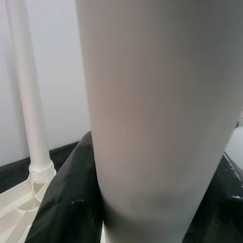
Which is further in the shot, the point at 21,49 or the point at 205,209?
the point at 21,49

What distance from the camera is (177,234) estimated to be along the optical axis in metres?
0.064

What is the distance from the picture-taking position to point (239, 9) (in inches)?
1.54

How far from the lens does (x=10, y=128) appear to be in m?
0.468

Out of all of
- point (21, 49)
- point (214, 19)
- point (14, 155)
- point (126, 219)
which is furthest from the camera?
point (14, 155)

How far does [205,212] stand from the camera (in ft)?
0.198

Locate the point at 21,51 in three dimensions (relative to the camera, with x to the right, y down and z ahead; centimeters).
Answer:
(-16.6, -11.5, 34.2)

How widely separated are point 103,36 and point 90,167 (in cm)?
3.7

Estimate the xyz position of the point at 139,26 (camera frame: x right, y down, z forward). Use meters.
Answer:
(0.004, -0.019, 0.042)

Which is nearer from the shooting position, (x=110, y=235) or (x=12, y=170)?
(x=110, y=235)

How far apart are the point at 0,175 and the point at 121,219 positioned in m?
0.509

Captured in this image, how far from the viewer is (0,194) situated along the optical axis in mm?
474

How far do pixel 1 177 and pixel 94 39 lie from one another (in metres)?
0.529

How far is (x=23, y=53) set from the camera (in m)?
0.343

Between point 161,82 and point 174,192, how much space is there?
0.029 m

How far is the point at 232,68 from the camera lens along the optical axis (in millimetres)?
45

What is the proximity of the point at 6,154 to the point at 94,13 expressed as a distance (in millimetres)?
513

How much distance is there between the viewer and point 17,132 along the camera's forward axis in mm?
480

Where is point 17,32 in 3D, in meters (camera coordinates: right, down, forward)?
(-0.166, -0.142, 0.331)

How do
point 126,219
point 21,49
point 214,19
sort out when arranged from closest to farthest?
point 214,19, point 126,219, point 21,49

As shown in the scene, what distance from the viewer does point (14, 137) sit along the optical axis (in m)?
0.478

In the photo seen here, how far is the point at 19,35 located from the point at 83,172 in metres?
0.348

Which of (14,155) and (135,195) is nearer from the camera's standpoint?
(135,195)
